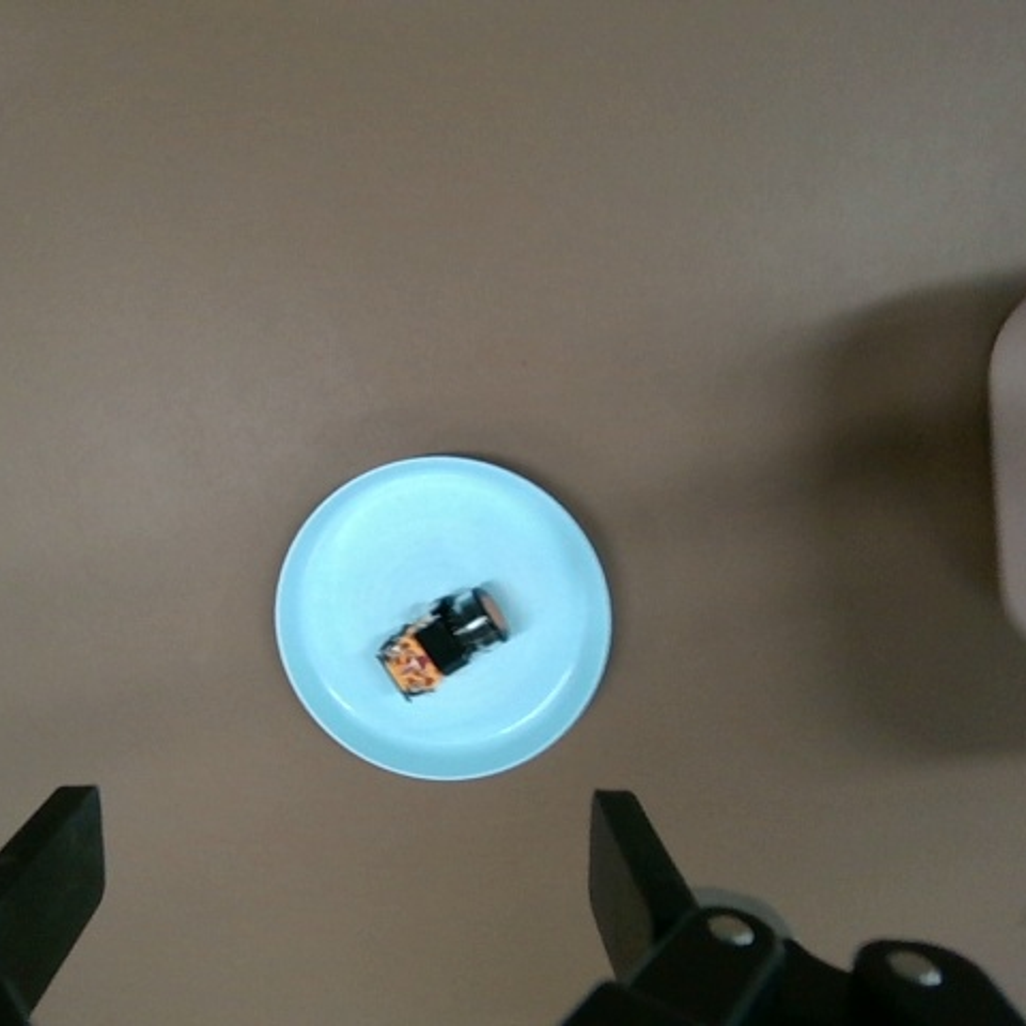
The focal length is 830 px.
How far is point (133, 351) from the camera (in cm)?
47.3
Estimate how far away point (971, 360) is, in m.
0.422
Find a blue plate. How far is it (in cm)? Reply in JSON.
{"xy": [413, 533], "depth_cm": 46.5}
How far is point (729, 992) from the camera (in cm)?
9.2
